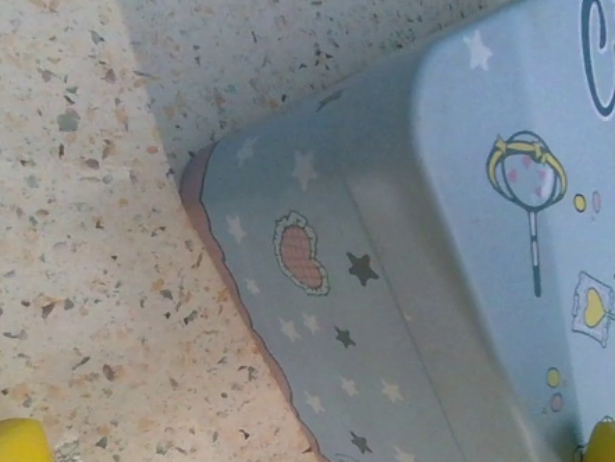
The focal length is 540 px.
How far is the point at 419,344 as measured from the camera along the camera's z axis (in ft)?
0.294

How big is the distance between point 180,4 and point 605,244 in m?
0.109

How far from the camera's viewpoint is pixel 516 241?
8.2 centimetres

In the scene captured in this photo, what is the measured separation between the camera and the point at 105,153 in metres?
0.119

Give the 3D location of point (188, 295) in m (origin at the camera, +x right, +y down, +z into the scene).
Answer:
(-0.028, 0.015, 0.129)

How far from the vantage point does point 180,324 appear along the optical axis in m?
0.127

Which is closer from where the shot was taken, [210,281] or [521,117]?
[521,117]

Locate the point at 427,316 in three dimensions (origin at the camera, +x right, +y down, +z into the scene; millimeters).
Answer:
(19, 13, 84)

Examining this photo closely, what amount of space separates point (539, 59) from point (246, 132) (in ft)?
0.180

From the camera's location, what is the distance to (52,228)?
4.39 inches

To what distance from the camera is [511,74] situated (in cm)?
8.4

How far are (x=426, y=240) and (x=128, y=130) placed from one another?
0.078m

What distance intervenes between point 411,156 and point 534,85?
0.031 meters

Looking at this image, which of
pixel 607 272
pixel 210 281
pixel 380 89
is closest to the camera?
pixel 380 89

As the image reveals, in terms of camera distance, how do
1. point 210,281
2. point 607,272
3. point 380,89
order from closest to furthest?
point 380,89
point 607,272
point 210,281

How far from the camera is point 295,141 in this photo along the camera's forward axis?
0.091 meters

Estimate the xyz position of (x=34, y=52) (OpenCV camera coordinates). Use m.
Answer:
(-0.056, -0.037, 0.112)

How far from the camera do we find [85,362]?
0.113 m

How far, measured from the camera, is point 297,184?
0.091m

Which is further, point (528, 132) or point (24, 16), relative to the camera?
point (24, 16)

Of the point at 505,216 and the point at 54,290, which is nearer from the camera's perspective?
the point at 505,216

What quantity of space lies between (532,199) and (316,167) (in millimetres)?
34

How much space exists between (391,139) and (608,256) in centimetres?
5.4
